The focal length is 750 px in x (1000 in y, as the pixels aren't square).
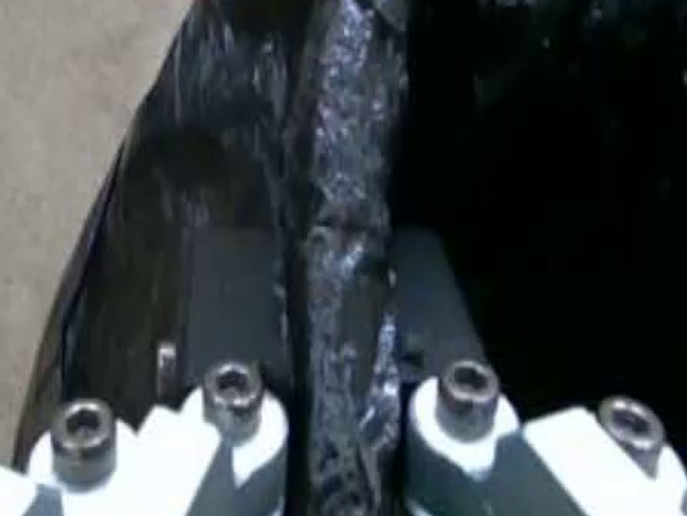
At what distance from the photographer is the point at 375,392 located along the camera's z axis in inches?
3.73

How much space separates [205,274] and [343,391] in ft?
0.081

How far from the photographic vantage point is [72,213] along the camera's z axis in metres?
0.523

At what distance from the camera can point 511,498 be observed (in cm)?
8.4

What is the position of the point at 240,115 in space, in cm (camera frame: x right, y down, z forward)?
(-1.7, -1.8, 12.6)

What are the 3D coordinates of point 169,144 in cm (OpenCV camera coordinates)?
(-3.1, -1.5, 13.2)

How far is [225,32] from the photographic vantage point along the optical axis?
132 mm

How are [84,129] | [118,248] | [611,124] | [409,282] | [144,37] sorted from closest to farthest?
[409,282] → [118,248] → [611,124] → [84,129] → [144,37]

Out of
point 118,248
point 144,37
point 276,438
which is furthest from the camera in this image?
point 144,37

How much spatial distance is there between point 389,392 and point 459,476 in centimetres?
1.2

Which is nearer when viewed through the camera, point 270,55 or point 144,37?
point 270,55

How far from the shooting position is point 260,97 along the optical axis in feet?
0.409

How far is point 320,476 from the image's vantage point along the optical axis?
0.092m

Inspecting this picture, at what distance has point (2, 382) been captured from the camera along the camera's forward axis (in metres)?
0.443

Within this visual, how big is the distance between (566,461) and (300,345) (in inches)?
1.31

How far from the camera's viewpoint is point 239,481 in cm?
8.6

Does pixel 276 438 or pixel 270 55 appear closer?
pixel 276 438

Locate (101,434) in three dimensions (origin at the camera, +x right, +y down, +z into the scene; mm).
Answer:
(-28, 15, 84)

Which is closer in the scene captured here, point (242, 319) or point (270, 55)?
point (242, 319)

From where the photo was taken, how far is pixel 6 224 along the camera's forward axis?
0.499 m
